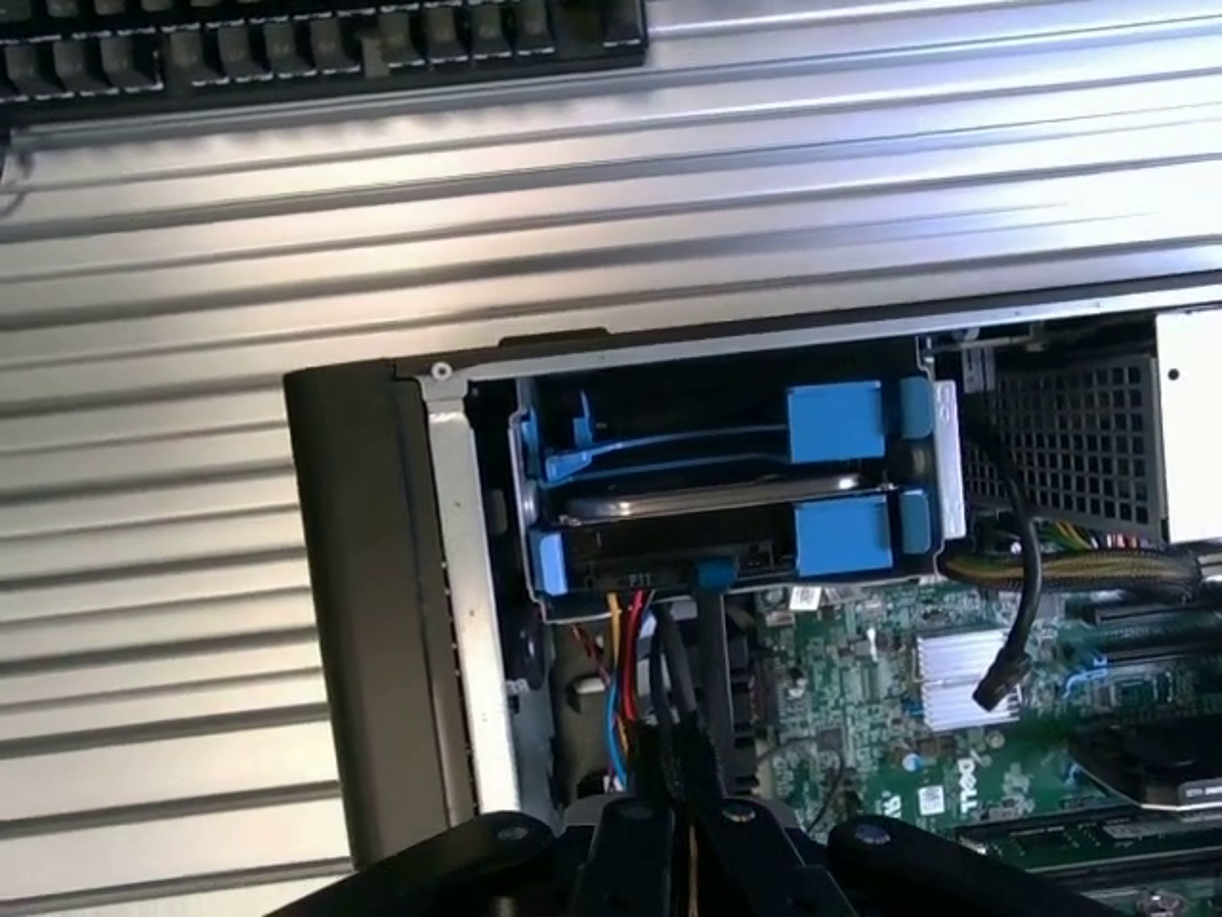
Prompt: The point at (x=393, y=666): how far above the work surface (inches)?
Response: 6.9 inches

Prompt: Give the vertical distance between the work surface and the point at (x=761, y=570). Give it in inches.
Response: 6.2 inches

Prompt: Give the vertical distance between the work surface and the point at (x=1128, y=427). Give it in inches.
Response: 6.4 inches

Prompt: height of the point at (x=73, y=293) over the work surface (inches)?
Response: 0.0 inches

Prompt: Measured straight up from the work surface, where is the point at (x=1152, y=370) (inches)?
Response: 6.8 inches

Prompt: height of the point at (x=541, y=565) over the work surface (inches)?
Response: 6.6 inches

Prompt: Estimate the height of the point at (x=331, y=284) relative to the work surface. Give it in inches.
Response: 0.0 inches

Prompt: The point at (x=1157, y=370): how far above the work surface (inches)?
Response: 6.8 inches

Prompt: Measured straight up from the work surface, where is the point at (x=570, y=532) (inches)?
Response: 6.2 inches

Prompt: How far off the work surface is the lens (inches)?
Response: 14.5 inches

